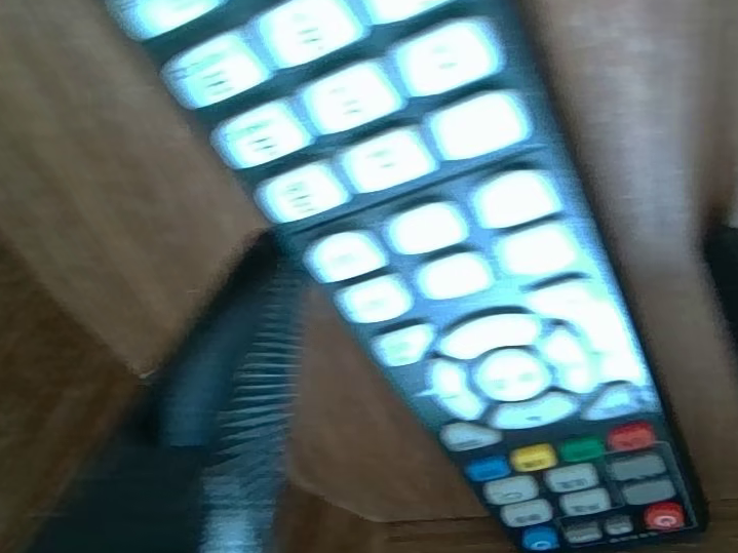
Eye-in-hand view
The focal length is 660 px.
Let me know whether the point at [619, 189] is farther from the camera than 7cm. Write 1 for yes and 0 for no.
1

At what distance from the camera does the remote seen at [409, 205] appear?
9.4cm.

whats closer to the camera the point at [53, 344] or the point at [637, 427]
The point at [637, 427].

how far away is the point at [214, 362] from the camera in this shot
8.8cm.

